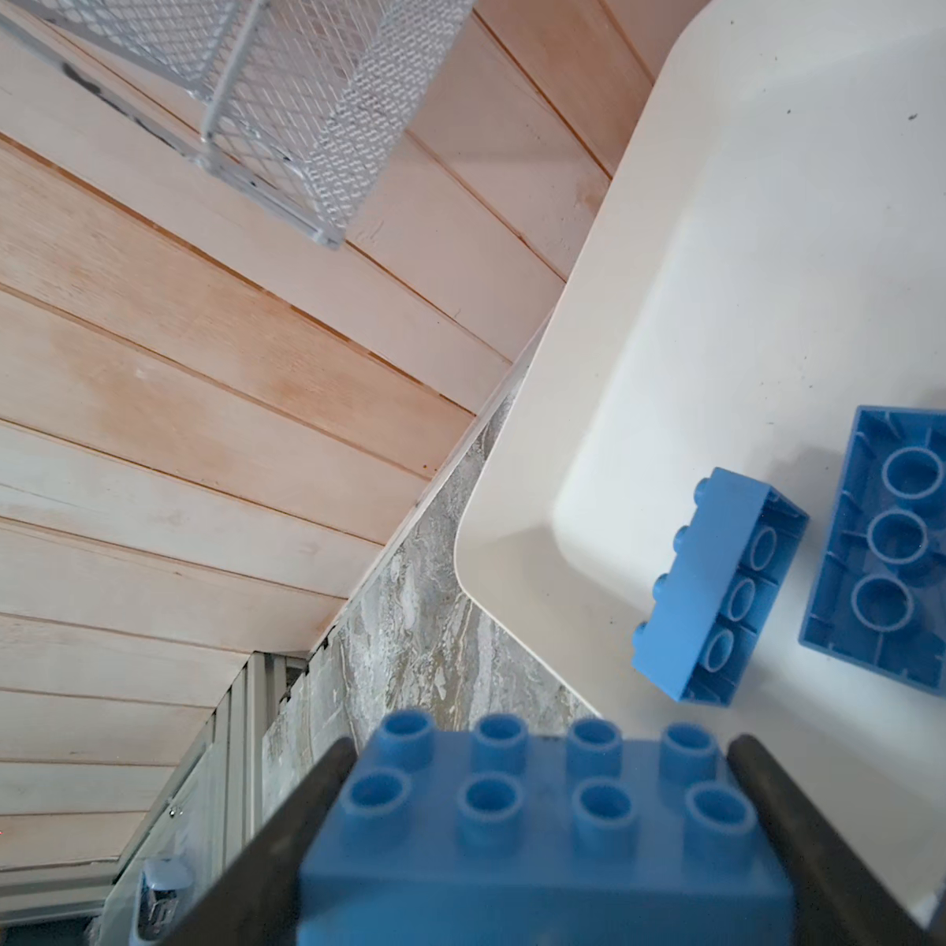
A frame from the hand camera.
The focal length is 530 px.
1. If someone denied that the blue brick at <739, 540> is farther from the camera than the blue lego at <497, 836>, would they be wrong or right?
wrong
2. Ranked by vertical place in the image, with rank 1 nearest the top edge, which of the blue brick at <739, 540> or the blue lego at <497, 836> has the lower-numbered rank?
the blue brick
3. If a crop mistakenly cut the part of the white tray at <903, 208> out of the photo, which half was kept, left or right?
left
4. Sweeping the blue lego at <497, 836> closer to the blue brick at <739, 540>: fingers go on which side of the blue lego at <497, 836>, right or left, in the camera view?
left
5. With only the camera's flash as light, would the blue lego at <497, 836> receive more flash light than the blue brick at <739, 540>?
yes
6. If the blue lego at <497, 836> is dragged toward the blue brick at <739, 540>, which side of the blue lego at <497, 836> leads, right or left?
right
